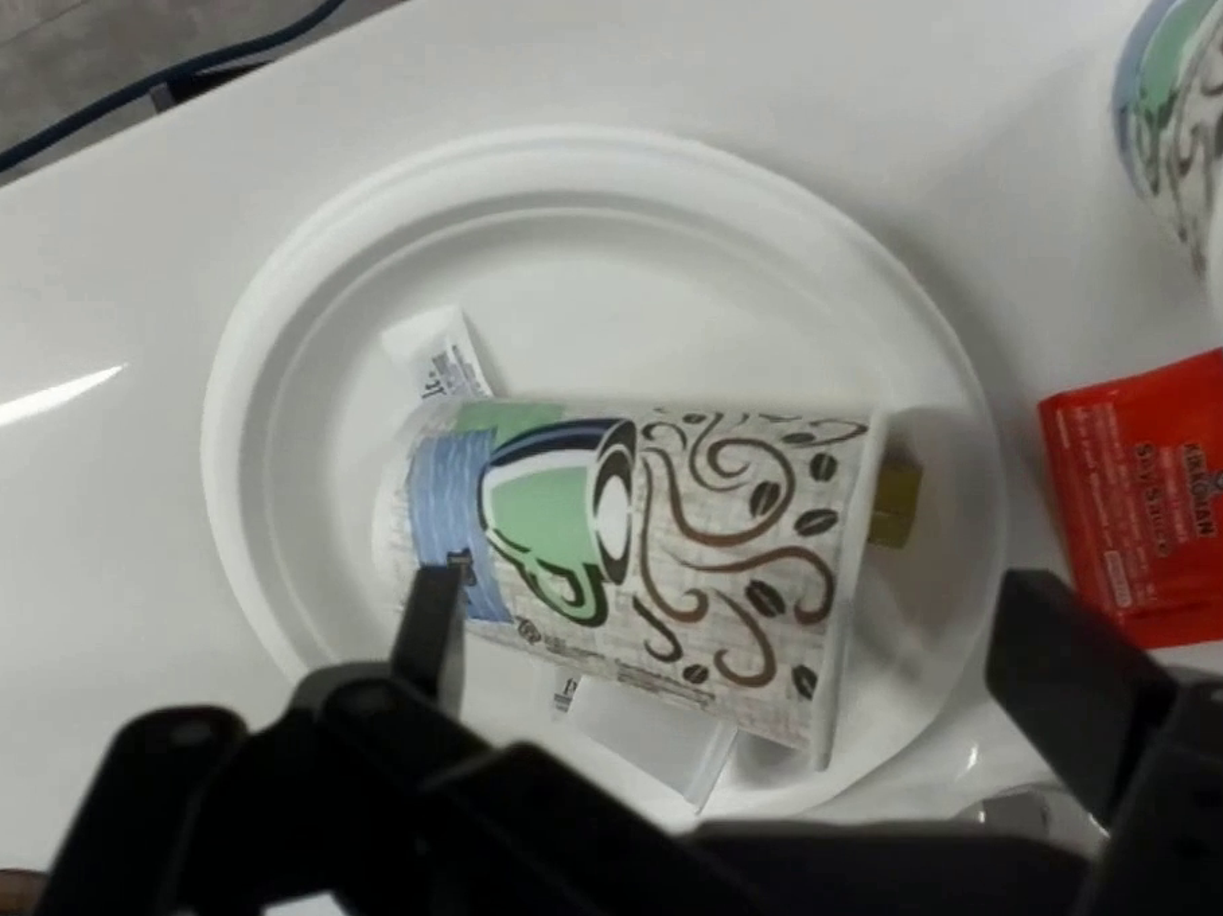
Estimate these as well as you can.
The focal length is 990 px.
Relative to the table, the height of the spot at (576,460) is 6 cm.
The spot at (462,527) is 6 cm above the table.
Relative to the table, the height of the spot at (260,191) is 0 cm.
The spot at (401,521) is 6 cm above the table.
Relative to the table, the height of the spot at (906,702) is 2 cm.
